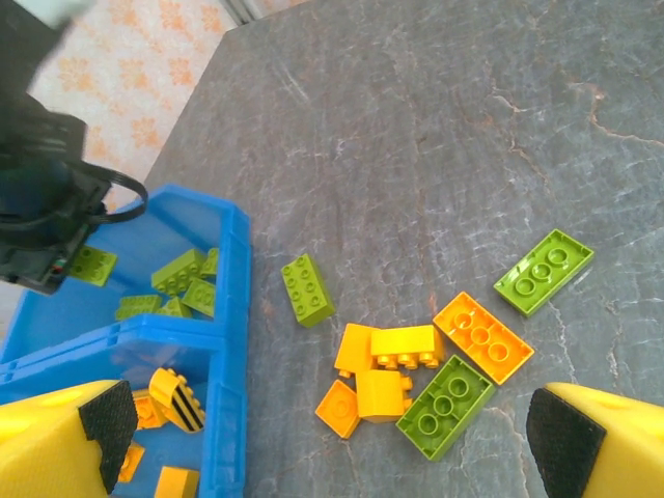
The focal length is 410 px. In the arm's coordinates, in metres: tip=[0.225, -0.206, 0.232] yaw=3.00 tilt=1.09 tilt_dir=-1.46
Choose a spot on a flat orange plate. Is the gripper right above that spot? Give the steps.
Flat orange plate: pixel (482, 337)
Where the gripper would land: (487, 474)
Offset right in the image ≈ 0.016 m
Offset up in the image ≈ 0.083 m
Image right, in the arm's axes = (cos(yaw), sin(yaw)) = (cos(3.00), sin(3.00)) = (-0.990, 0.141)
Image up, in the arm's axes = (-sin(yaw), cos(yaw)) = (-0.141, -0.990)
Move = offset right · image right + offset up · image up = 0.016 · (-0.990, 0.141) + 0.083 · (-0.141, -0.990) = (-0.028, -0.080) m
Target = tip + move = (0.225, -0.206) + (-0.028, -0.080) = (0.197, -0.286) m
Distance to move = √((-0.028)² + (-0.080)²) = 0.085 m
Lined up (within 0.02 m)? 0.085 ≥ 0.02, so no
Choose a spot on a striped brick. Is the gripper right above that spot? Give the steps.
Striped brick: pixel (176, 399)
Where the gripper would land: (487, 474)
Offset right in the image ≈ -0.233 m
Offset up in the image ≈ 0.062 m
Image right, in the arm's axes = (cos(yaw), sin(yaw)) = (cos(3.00), sin(3.00)) = (-0.990, 0.141)
Image up, in the arm's axes = (-sin(yaw), cos(yaw)) = (-0.141, -0.990)
Move = offset right · image right + offset up · image up = -0.233 · (-0.990, 0.141) + 0.062 · (-0.141, -0.990) = (0.222, -0.094) m
Target = tip + move = (0.225, -0.206) + (0.222, -0.094) = (0.447, -0.300) m
Distance to move = √(0.222² + (-0.094)²) = 0.241 m
Lined up (within 0.02 m)? 0.241 ≥ 0.02, so no
